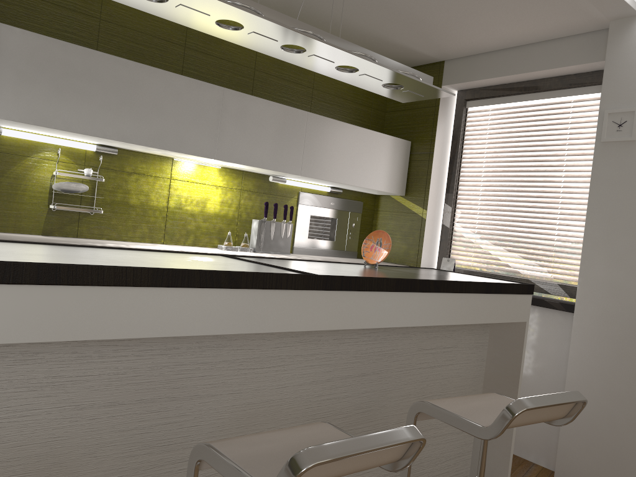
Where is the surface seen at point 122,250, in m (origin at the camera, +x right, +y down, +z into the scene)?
(-0.73, 0.05, 2.05)

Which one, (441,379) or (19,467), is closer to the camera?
(19,467)

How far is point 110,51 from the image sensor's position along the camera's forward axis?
3.15 metres

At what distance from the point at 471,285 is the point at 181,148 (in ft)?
5.76

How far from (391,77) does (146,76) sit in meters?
1.38

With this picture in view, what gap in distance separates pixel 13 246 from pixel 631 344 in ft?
9.68

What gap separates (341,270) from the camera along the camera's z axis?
7.62ft

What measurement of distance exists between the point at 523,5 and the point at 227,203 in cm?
216

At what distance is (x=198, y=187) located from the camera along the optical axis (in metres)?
3.58

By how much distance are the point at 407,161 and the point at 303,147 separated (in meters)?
1.04

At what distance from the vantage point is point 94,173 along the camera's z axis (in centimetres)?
316

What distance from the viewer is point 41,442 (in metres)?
1.57

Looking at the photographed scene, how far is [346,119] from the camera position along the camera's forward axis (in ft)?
14.3

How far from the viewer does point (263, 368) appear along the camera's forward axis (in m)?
2.04

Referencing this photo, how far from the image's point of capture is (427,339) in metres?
2.65

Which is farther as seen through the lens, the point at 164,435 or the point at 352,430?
the point at 352,430

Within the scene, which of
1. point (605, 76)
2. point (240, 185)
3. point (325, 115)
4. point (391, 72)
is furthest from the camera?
point (325, 115)

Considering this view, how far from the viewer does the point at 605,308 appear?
3.06 m

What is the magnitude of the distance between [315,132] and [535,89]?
1539mm

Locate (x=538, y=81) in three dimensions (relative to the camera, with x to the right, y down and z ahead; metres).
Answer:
(1.51, -1.07, 3.76)

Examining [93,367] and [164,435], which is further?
[164,435]

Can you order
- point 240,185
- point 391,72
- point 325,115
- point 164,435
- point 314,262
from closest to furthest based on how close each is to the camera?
point 164,435, point 391,72, point 314,262, point 240,185, point 325,115

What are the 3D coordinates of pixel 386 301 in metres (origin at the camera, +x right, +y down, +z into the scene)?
(0.26, 0.24, 2.14)
